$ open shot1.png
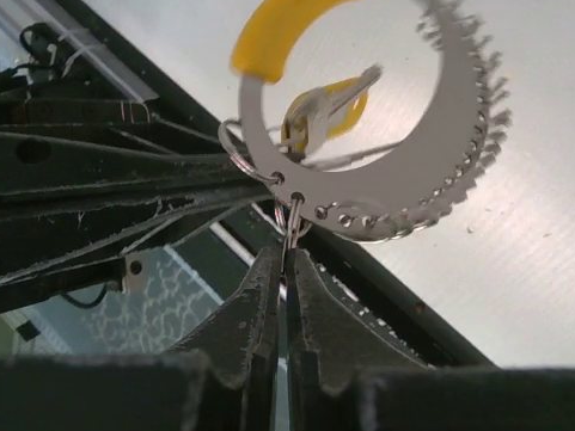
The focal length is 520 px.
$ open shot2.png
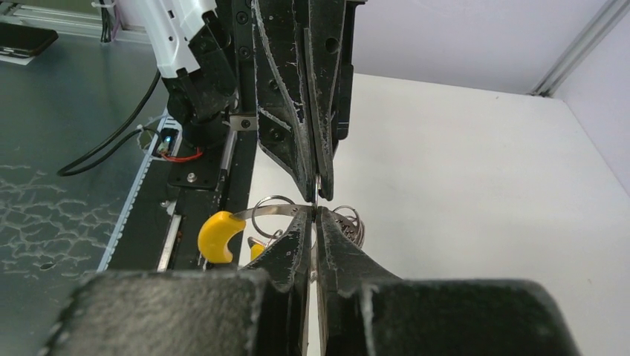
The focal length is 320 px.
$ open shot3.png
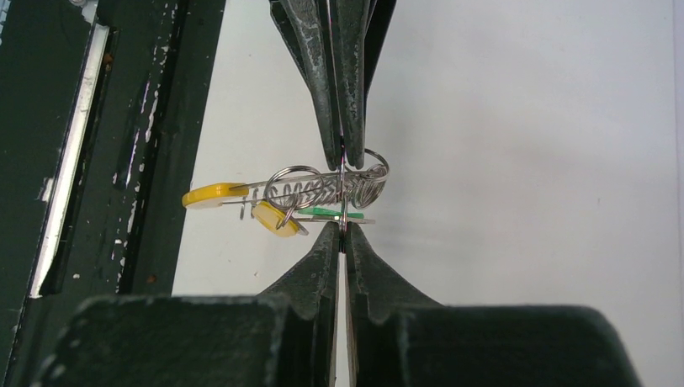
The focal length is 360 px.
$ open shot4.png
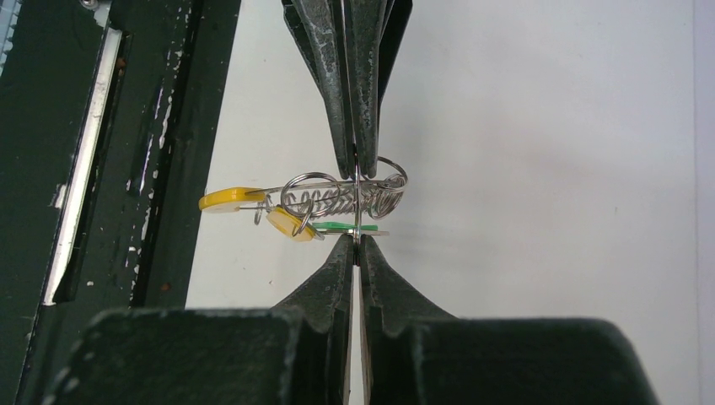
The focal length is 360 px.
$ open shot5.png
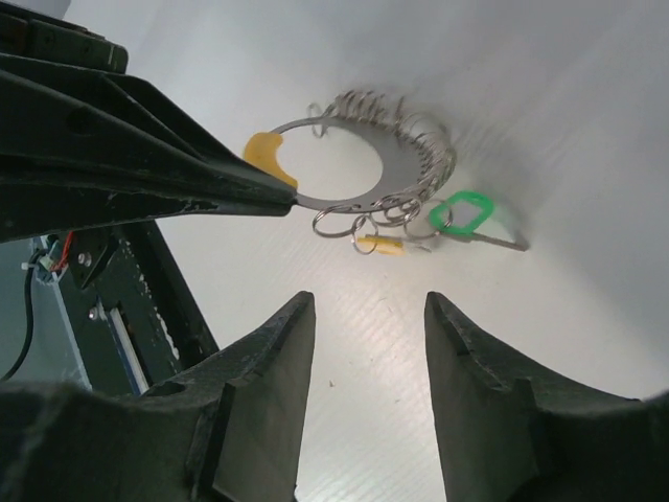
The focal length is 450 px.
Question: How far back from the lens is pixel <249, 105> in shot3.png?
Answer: Approx. 35.1 centimetres

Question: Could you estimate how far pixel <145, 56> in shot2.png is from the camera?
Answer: Approx. 64.0 centimetres

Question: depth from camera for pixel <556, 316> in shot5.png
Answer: Approx. 20.4 centimetres

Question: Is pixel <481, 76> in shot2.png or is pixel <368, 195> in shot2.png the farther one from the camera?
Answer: Pixel <481, 76> in shot2.png

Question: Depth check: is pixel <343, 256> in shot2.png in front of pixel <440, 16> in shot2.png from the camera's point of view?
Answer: Yes

